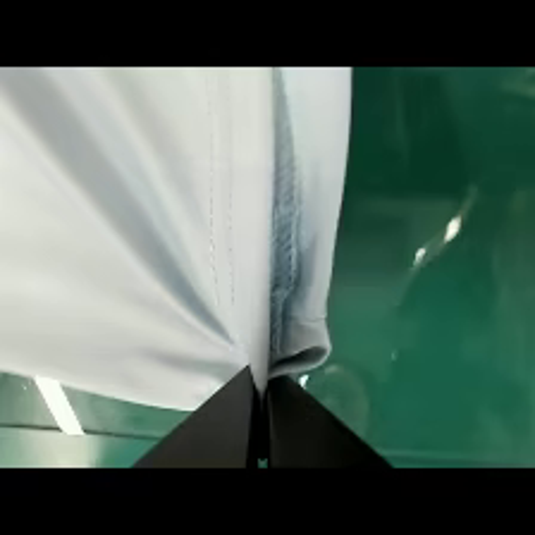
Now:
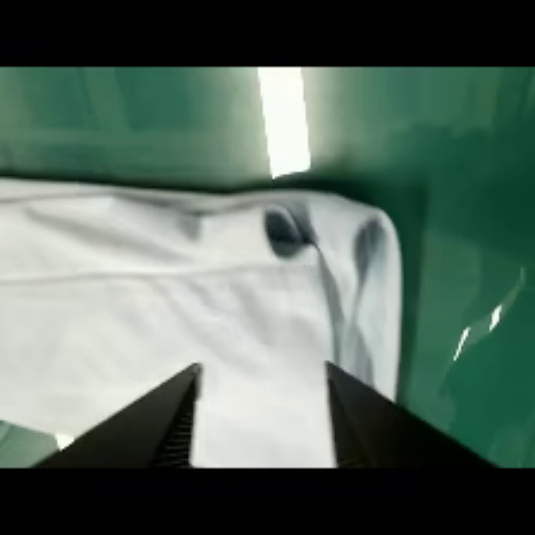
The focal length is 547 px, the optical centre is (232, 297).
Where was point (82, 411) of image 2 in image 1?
out of view
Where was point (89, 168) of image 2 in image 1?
out of view
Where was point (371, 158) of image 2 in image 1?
out of view
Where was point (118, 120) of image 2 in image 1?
out of view
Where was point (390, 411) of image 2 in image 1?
on the gripper
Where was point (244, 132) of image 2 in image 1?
out of view
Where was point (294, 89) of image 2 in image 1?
out of view
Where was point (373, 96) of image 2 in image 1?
out of view
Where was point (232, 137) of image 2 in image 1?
out of view
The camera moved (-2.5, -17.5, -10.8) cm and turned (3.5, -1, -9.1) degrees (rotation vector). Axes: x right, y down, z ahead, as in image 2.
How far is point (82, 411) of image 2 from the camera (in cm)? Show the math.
In image 1: out of view, so can't triangulate
Depth: about 34.1 cm
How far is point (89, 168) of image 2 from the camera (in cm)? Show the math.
In image 1: out of view, so can't triangulate
Depth: about 25.2 cm
